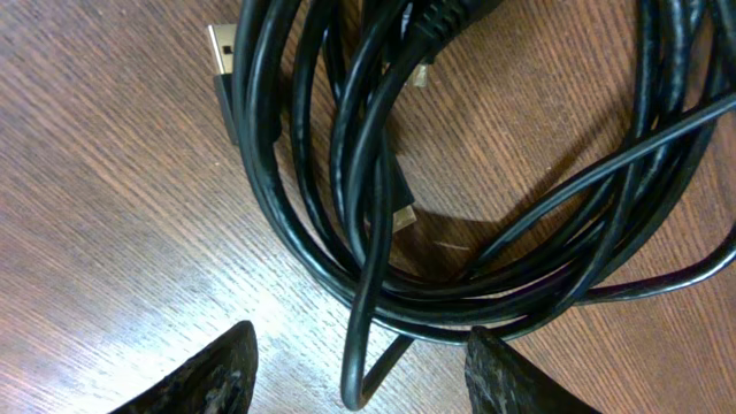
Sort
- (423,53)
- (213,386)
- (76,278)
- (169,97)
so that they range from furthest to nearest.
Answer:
(76,278) → (169,97) → (423,53) → (213,386)

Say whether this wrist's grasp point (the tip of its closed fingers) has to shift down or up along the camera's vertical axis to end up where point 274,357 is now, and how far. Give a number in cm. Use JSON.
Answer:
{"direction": "down", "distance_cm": 2.9}

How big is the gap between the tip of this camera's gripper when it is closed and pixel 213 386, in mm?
38

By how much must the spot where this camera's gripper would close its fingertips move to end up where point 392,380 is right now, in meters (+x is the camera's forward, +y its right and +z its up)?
(0.074, 0.013, -0.044)

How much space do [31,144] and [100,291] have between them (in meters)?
0.055

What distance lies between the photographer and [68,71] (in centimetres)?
10.5

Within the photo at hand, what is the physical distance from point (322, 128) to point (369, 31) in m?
0.036

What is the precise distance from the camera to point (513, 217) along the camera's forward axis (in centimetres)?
14.0

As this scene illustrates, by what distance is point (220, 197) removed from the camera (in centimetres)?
12.5

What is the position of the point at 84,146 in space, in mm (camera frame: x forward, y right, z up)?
(114, -86, 18)

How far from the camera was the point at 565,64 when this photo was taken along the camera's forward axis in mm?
118

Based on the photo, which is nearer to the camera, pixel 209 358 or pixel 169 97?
pixel 209 358

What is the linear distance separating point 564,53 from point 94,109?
5.68 inches

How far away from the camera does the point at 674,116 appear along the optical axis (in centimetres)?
11.8

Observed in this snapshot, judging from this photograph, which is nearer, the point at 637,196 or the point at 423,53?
the point at 423,53

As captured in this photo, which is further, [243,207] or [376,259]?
[243,207]

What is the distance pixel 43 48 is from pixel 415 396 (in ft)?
0.620

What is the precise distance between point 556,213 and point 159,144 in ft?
0.460

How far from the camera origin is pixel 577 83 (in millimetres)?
121

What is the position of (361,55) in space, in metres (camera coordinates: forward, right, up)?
(0.092, -0.001, 0.037)

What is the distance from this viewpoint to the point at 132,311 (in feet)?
0.459

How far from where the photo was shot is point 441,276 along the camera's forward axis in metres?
0.147

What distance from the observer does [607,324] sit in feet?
0.551

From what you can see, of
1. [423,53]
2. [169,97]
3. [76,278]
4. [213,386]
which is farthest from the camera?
[76,278]

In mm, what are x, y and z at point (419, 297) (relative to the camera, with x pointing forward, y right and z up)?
(130, 19, -32)

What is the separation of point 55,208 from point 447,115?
0.132 metres

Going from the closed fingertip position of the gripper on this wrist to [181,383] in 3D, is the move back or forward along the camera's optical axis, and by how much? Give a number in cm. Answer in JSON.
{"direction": "back", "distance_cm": 3.3}
